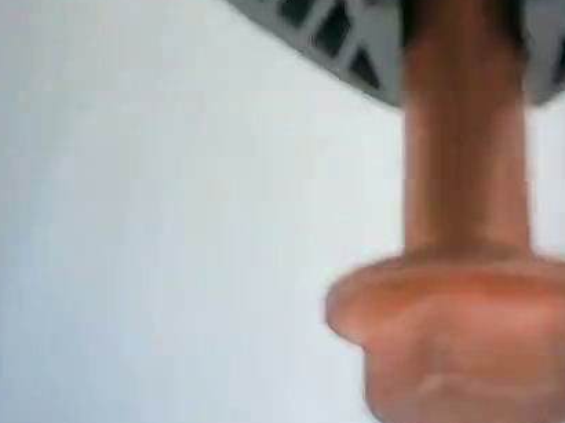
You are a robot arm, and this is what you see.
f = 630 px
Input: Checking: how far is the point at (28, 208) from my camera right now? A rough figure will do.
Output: ~15 centimetres.
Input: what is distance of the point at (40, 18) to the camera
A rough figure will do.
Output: ~13 centimetres.
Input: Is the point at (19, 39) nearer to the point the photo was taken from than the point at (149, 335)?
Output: Yes.
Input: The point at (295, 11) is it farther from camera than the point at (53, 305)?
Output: No.
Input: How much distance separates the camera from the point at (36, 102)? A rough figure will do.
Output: ~14 centimetres.
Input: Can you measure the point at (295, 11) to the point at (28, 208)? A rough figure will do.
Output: ~10 centimetres.
